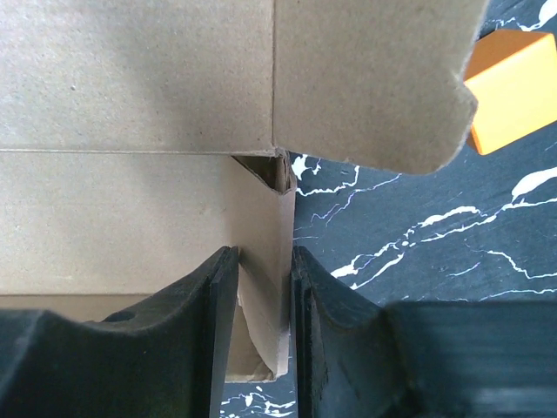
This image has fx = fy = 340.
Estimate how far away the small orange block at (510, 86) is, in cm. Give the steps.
True size ~ 3.7 cm
Edge pixels: (510, 30), (510, 142)
Size in pixels = 142 - 30 = 112 px
Distance = focal length * true size / size in pixels = 340 * 3.7 / 112 = 11.2 cm
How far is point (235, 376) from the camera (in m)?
0.166
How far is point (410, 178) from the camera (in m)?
0.154
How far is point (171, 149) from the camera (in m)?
0.095
